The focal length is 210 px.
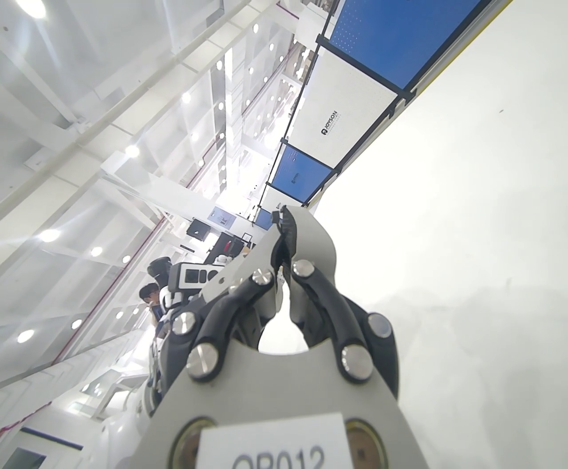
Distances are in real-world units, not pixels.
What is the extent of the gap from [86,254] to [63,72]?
4774 mm

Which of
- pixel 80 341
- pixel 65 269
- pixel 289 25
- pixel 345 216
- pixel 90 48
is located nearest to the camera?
pixel 345 216

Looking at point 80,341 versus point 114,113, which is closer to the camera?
point 114,113

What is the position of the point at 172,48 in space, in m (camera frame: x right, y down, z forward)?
(-3.614, -5.473, 6.187)

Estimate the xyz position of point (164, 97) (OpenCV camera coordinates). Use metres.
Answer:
(-3.653, -3.716, 5.837)

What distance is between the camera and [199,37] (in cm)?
641.8

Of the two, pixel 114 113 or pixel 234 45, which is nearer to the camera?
pixel 114 113

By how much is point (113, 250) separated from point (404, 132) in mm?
9221

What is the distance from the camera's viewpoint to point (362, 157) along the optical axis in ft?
1.822

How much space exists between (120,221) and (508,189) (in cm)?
875.1

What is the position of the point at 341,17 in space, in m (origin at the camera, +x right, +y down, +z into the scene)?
(0.476, -1.845, 1.794)

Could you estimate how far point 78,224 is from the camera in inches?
212.63

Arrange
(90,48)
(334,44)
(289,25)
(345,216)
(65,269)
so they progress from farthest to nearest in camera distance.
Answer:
(289,25) > (65,269) > (90,48) > (334,44) > (345,216)

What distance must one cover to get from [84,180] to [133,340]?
6.198 metres

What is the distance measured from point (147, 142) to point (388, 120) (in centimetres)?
679.9

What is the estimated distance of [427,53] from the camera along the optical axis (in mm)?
1802

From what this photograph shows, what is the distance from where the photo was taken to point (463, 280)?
0.532 ft

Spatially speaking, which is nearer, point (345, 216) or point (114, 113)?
point (345, 216)

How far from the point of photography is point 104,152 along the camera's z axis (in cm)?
503.1

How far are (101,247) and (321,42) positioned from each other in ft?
27.158

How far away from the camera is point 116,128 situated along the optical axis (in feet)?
17.270

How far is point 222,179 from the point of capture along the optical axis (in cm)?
901.8

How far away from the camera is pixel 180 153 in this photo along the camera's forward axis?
7.503m
